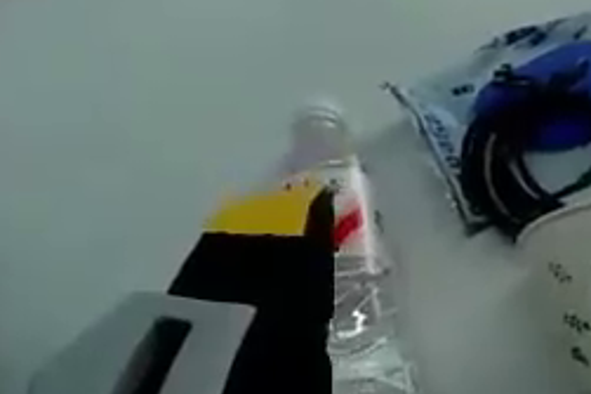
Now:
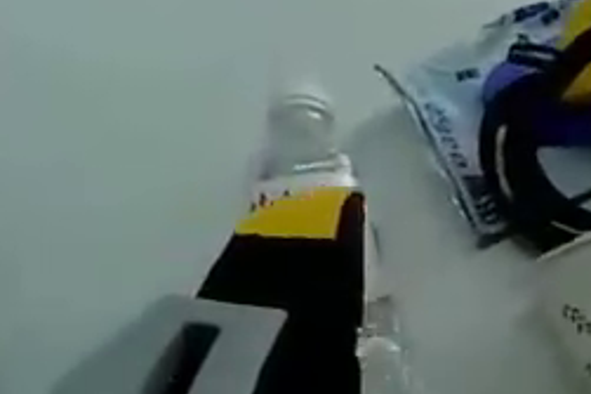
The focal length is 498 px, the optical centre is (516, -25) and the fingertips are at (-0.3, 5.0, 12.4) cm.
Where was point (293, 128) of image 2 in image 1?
[310, 135]
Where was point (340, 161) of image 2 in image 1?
[350, 160]
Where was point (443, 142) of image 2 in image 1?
[441, 147]
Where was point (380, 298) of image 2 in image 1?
[382, 271]
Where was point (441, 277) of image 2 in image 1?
[435, 259]
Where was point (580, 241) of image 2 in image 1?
[559, 213]
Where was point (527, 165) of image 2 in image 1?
[511, 168]
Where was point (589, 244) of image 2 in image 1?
[568, 214]
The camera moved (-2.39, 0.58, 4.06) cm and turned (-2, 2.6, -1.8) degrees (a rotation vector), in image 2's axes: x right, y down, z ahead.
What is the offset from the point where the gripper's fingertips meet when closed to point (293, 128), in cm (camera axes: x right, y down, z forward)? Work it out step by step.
In image 1: (310, 135)
Lens distortion: too large to triangulate
Depth by eye ≈ 19.4 cm
Right of the camera ≈ -9.7 cm
Down from the camera ≈ 6.7 cm
Offset = (right, down, depth) - fingertips = (-9.7, 6.7, 19.4) - (-0.3, 5.0, 12.4) = (-9.4, 1.7, 7.0) cm
Would closing now pinch that exact spot? no
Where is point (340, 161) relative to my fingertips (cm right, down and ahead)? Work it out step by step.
In image 1: (350, 160)
Lens distortion: too large to triangulate
Depth by eye ≈ 17.7 cm
Right of the camera ≈ -6.9 cm
Down from the camera ≈ 7.3 cm
Offset = (right, down, depth) - fingertips = (-6.9, 7.3, 17.7) - (-0.3, 5.0, 12.4) = (-6.6, 2.3, 5.3) cm
Would closing now pinch that exact spot? no
